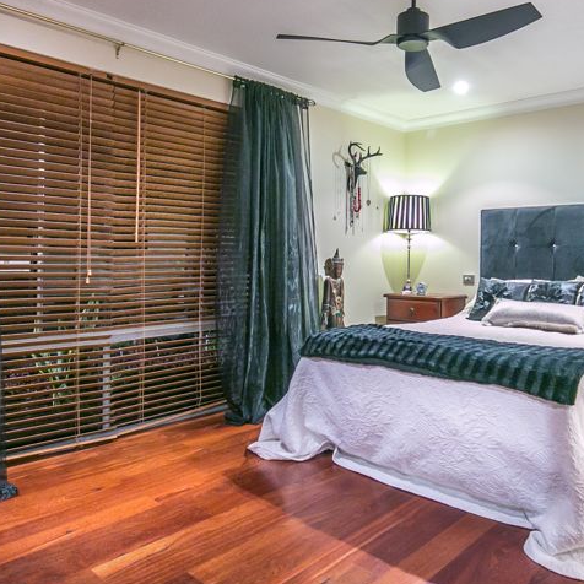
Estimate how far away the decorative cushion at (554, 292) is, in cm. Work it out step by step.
Endpoints: (528, 288), (579, 293)
True size ≈ 35.6 cm
Size in pixels = sqrt((579 - 528)^2 + (293 - 288)^2) = 51 px
Focal length ≈ 530 px
Depth = focal length * true size / size in pixels = 530 * 35.6 / 51 = 370.0 cm
